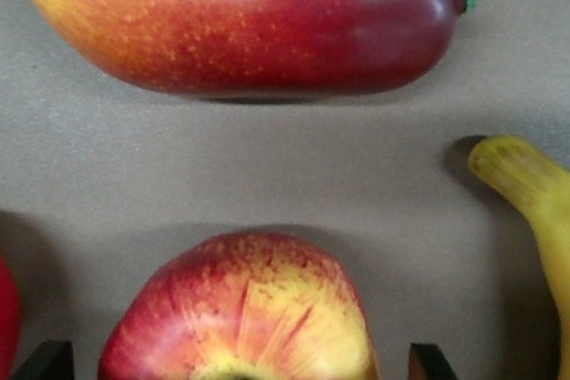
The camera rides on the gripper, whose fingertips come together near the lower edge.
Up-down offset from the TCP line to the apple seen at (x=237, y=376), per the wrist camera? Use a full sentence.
In the wrist camera image, the vertical offset of the apple seen at (x=237, y=376) from the gripper's pointing line is 1.4 cm up.

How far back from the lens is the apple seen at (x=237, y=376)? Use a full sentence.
The range from the camera to the apple seen at (x=237, y=376) is 13.5 cm.

